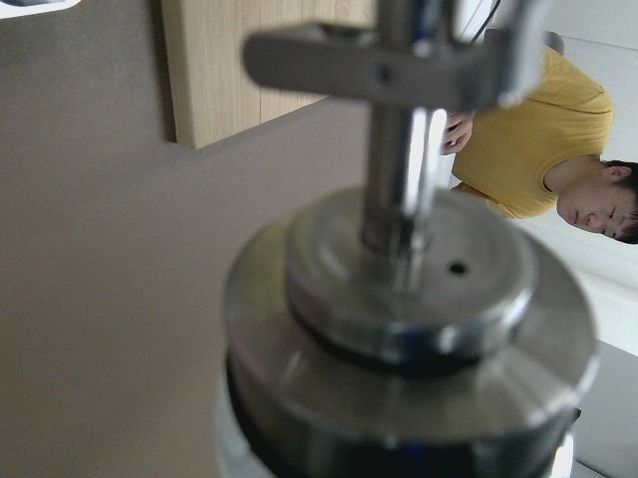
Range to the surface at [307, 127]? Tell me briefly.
About 42.1 cm.
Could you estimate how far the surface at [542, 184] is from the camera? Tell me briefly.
Roughly 127.9 cm.
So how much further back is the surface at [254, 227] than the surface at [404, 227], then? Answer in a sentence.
I'd say 30.1 cm.
